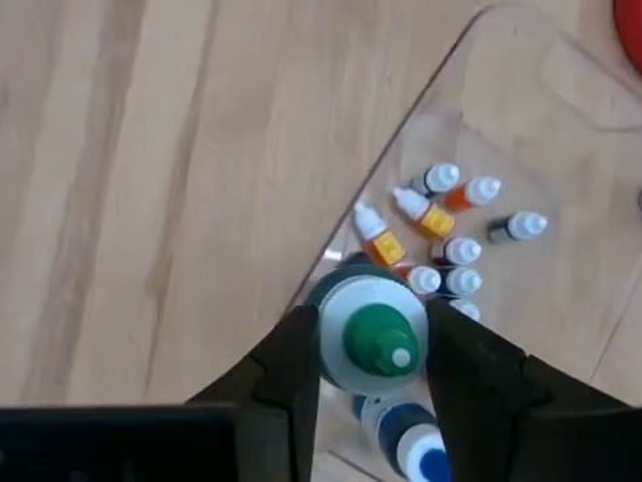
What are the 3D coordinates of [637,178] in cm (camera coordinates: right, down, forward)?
(26.2, -5.1, 35.1)

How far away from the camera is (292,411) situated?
5.8cm

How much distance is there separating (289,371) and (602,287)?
0.35 metres

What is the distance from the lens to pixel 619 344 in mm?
336

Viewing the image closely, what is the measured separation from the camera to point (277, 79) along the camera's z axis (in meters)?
0.30

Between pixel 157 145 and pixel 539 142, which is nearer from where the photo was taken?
pixel 157 145

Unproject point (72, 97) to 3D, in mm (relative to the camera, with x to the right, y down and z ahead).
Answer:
(-160, -93, 280)

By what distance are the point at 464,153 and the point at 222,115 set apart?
0.18 meters

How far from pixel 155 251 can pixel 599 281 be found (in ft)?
1.09

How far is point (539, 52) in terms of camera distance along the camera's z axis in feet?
1.12

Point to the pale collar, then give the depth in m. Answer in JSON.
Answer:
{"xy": [333, 335], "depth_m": 0.100}

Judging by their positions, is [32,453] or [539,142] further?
[539,142]

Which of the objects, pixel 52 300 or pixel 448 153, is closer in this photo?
pixel 52 300

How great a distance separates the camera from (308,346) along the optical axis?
78 mm

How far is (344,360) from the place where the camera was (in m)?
0.10

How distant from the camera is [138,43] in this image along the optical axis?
29.0 centimetres

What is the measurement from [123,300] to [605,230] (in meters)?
0.36

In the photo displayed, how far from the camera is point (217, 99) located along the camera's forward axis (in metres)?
0.30
